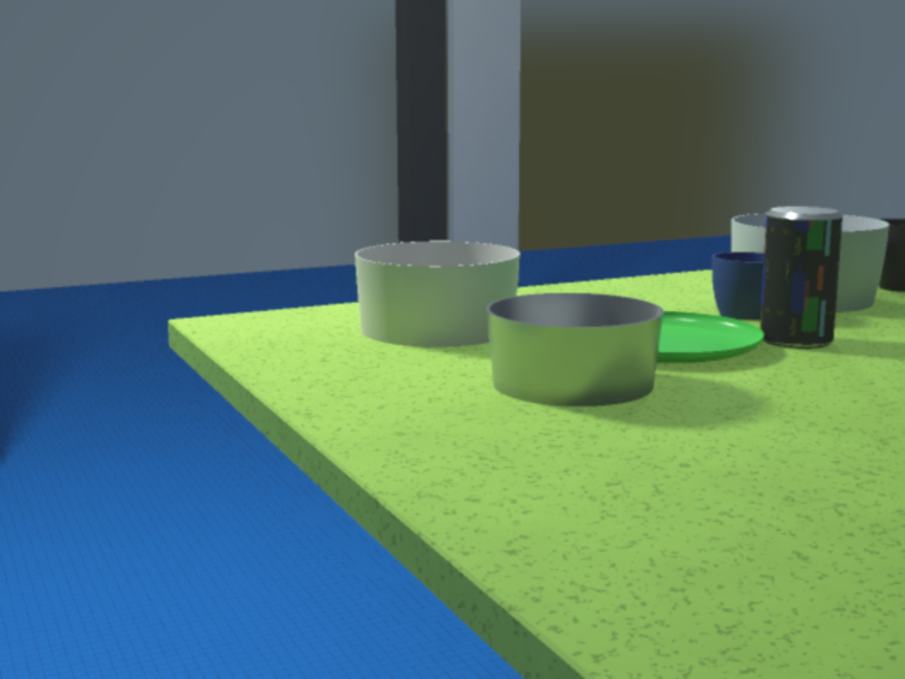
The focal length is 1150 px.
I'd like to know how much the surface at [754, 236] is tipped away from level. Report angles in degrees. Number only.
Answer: 88
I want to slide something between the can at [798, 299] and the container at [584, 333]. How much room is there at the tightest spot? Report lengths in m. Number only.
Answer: 0.164
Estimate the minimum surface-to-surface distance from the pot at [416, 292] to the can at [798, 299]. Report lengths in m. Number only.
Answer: 0.225
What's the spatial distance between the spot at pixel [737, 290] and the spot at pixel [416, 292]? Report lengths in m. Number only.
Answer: 0.335
